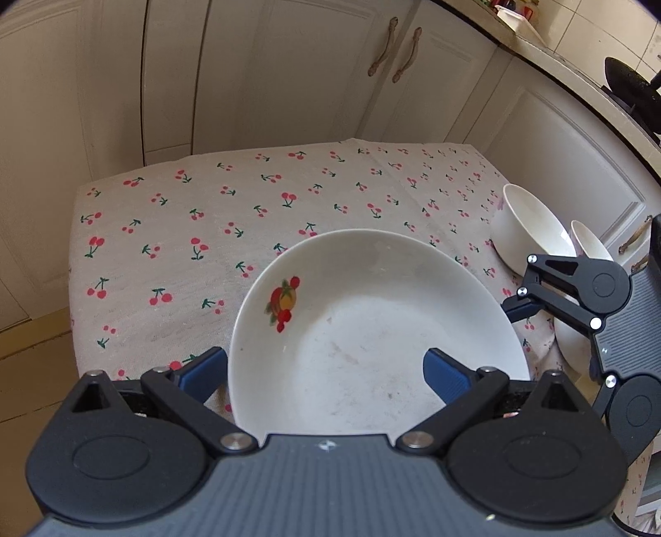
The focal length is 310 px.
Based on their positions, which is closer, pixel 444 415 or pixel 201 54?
pixel 444 415

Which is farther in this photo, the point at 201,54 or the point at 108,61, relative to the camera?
the point at 201,54

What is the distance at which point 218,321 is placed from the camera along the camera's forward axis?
0.162 metres

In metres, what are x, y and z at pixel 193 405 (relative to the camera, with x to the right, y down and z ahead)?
(-0.037, 0.035, 0.074)

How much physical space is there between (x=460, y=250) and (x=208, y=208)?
8.51 inches

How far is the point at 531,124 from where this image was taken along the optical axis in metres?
0.614

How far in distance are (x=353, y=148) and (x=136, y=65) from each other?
1.056 feet

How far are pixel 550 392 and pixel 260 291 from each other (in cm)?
13.0

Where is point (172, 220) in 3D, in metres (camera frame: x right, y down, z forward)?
(-0.106, -0.039, 0.189)

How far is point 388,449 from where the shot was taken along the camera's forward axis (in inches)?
2.11

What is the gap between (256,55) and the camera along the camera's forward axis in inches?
14.74

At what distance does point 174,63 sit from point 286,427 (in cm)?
45.5

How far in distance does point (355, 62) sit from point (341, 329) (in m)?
0.528

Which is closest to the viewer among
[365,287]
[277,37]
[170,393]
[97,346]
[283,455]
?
[283,455]

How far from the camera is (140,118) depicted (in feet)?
1.150

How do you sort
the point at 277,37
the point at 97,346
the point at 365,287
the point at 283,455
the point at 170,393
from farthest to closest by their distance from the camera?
1. the point at 277,37
2. the point at 365,287
3. the point at 97,346
4. the point at 170,393
5. the point at 283,455

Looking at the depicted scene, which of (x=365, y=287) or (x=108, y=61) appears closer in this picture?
(x=365, y=287)

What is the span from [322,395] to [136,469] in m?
0.122

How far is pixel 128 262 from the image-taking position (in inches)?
6.39

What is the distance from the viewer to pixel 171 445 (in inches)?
2.03

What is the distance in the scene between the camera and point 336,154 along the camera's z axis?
0.965ft

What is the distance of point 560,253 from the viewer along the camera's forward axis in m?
0.263

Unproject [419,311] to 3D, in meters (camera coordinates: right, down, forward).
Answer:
(0.063, 0.023, 0.203)
